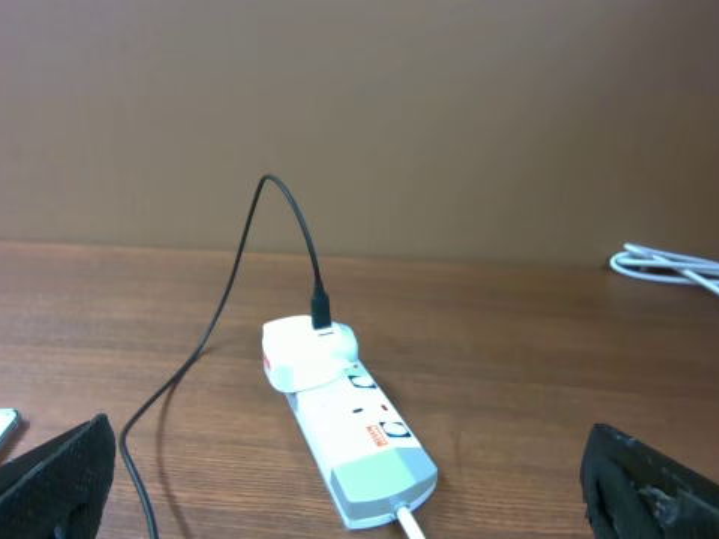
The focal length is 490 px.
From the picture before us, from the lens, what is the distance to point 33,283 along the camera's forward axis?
537mm

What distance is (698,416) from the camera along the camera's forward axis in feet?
1.25

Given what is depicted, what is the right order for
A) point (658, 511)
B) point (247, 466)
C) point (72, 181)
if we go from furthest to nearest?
point (72, 181) > point (247, 466) > point (658, 511)

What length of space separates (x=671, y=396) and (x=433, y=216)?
320mm

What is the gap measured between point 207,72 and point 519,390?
0.47 metres

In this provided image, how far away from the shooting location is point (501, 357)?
17.49 inches

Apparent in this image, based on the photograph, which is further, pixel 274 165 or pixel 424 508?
pixel 274 165

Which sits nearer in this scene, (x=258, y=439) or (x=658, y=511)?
(x=658, y=511)

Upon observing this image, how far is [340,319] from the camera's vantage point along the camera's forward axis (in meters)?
0.49

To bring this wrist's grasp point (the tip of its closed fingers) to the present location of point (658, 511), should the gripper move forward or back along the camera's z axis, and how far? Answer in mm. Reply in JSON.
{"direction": "back", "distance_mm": 21}

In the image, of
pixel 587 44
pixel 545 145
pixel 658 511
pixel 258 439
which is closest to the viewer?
pixel 658 511

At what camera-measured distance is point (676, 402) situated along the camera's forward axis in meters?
0.40

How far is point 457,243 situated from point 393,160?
13.7 centimetres

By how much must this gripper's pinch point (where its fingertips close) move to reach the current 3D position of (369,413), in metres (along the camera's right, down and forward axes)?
(0.009, 0.064, 0.236)

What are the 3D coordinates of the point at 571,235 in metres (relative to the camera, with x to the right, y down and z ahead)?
(0.270, -0.043, 0.622)

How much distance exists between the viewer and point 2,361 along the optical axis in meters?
0.41

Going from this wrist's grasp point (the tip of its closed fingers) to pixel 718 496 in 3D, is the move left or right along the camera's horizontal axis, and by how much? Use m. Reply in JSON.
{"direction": "right", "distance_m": 0.051}

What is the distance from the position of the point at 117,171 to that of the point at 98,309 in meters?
0.20

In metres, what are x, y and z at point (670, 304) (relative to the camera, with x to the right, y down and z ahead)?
(0.349, 0.039, 0.549)

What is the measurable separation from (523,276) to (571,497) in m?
0.33

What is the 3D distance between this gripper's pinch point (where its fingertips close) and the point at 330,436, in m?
0.23

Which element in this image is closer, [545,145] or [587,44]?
[587,44]

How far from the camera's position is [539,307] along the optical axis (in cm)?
53.0

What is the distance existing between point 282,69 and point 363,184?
162 mm

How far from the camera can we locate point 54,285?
53.5 centimetres

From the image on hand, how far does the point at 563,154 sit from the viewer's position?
577mm

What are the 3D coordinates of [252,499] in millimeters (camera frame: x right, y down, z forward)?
(-66, 141, 296)
